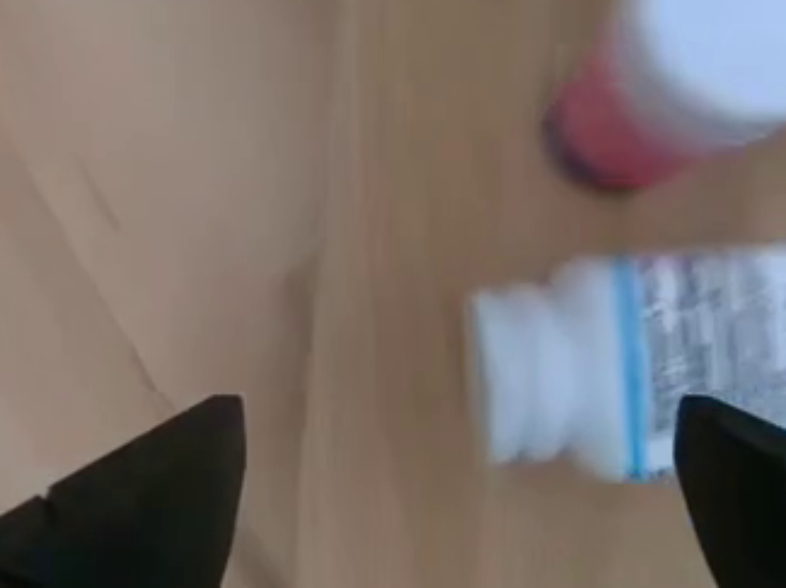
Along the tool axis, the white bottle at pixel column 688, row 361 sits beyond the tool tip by 4.9 centimetres.
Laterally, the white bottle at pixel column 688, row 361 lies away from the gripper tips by 4.9 centimetres to the right.
